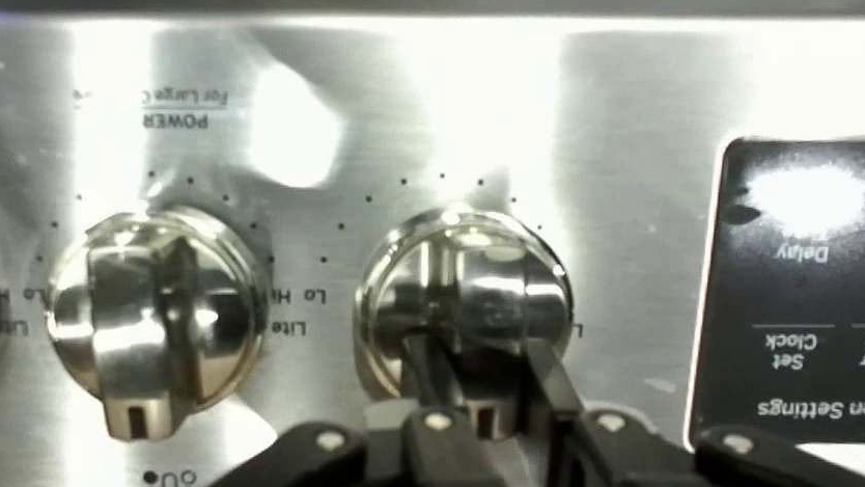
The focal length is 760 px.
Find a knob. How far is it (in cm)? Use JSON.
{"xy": [160, 289], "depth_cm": 16.8}
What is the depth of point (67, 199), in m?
0.190
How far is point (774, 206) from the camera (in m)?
0.190
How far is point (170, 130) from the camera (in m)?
0.185
